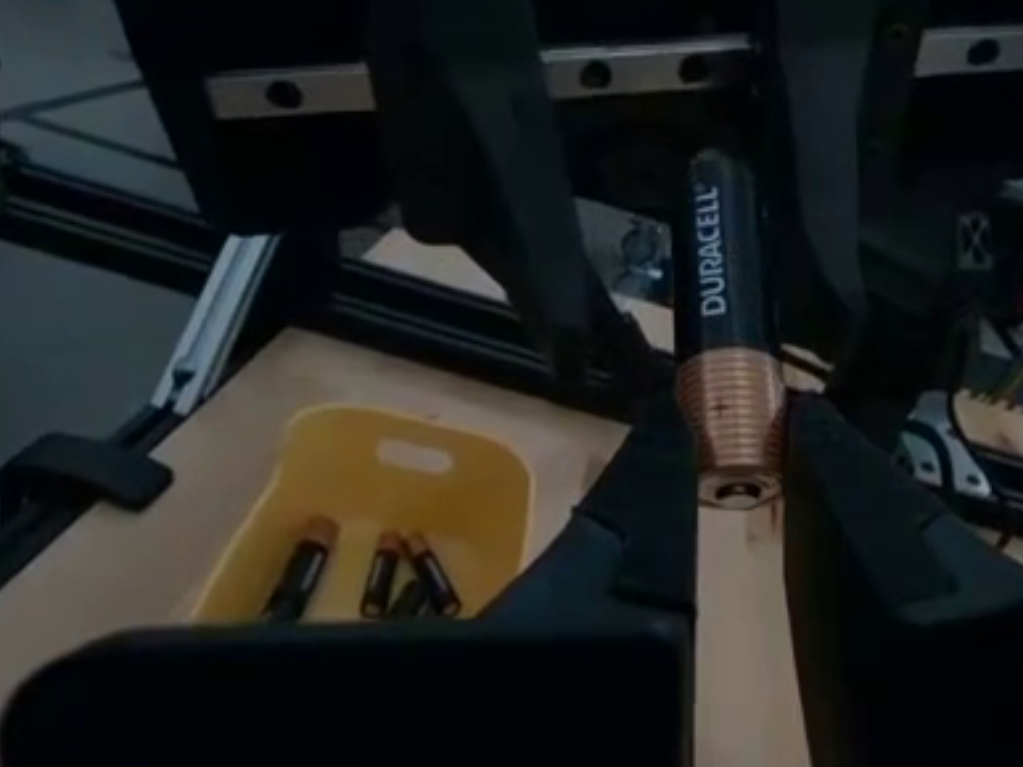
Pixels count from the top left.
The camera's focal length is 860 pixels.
[request] Can you estimate how far the black-and-copper battery located at (730, 395) is from the Duracell battery located at (307, 559)? Round it.
[reply] 29 centimetres
[request] Of the yellow bin and the black-and-copper battery located at (730, 395), which lies nearer to the camera?
[reply] the black-and-copper battery
